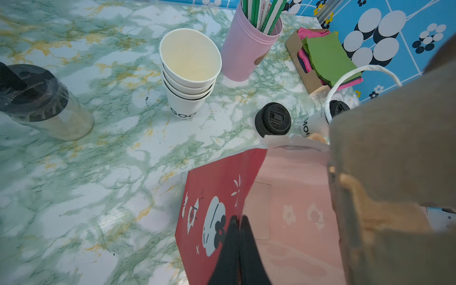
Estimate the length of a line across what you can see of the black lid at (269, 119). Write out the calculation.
Real span: about 9.2 cm
Edge pixels: (255, 121), (290, 117)
Apparent span = sqrt((290 - 255)^2 + (121 - 117)^2) = 35 px
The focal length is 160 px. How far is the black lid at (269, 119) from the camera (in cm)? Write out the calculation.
Distance = focal length * real span / apparent span = 160 * 9.2 / 35 = 42.1 cm
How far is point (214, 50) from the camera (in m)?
0.25
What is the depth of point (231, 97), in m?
0.43
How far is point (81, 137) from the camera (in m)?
0.28
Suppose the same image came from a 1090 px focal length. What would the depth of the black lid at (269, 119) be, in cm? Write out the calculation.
Distance = focal length * real span / apparent span = 1090 * 9.2 / 35 = 286.5 cm
